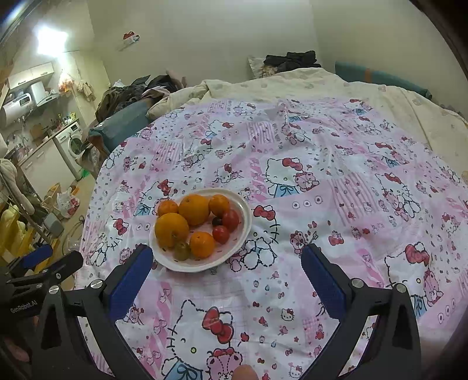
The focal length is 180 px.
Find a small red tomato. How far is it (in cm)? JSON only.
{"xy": [220, 231], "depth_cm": 29.9}
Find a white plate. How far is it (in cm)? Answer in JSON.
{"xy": [181, 267], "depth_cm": 26.3}
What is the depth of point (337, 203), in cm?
28.8
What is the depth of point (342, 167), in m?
0.327
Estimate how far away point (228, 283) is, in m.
0.245
